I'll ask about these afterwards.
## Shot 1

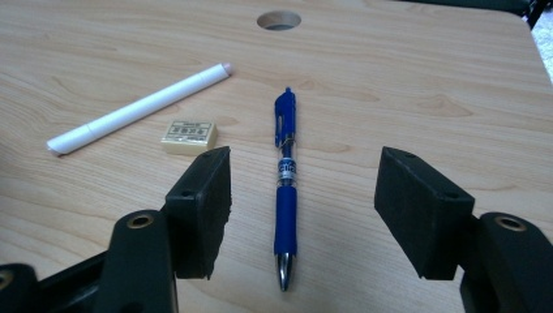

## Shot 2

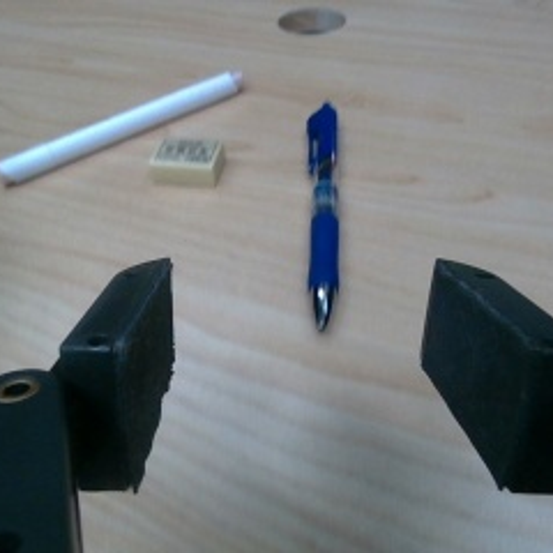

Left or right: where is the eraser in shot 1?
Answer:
left
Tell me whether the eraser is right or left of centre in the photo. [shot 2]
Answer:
left
